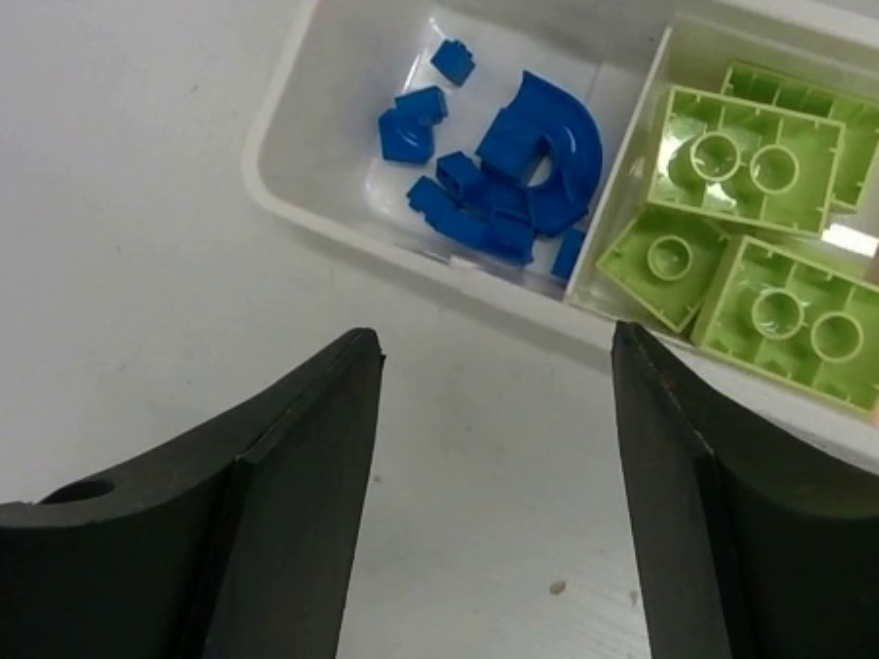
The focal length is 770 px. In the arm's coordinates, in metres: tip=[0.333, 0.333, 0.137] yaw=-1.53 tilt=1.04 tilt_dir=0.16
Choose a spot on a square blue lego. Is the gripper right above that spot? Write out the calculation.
Square blue lego: pixel (455, 63)
Going straight down, the gripper lands at: (578, 351)
Error right in the picture: about -0.037 m
Error up in the picture: about 0.096 m
Picture right, in the arm's axes = (cos(yaw), sin(yaw)) = (cos(-1.53), sin(-1.53)) = (0.041, -0.999)
Picture up, in the arm's axes = (-sin(yaw), cos(yaw)) = (0.999, 0.041)
Move = error right * picture right + error up * picture up = -0.037 * (0.041, -0.999) + 0.096 * (0.999, 0.041) = (0.094, 0.041) m
New position = tip + move = (0.333, 0.333) + (0.094, 0.041) = (0.427, 0.374) m
Length of the move = sqrt(0.094^2 + 0.041^2) = 0.103 m
Lined up (within 0.02 m)? 0.103 >= 0.02, so no
